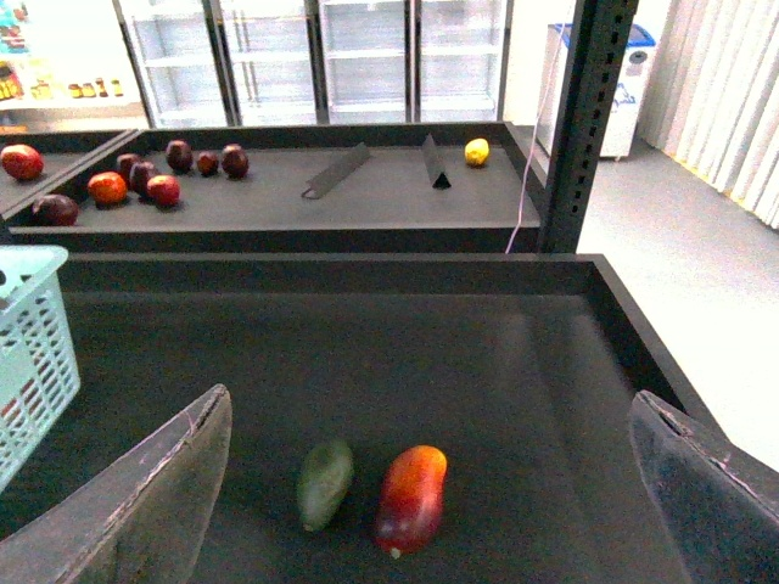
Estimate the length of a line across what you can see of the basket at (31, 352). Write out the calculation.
Physical size: about 23.4 cm
Opposite edges: (40, 246), (40, 443)
Size in pixels = 443 - 246 = 197 px
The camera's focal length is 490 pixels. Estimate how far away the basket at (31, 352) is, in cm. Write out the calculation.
Depth = focal length * physical size / size in pixels = 490 * 23.4 / 197 = 58.2 cm
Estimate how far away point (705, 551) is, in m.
0.079
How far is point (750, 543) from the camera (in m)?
0.070
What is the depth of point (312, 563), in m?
0.459
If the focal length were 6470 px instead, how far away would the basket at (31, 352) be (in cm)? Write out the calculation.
Depth = focal length * physical size / size in pixels = 6470 * 23.4 / 197 = 768.5 cm
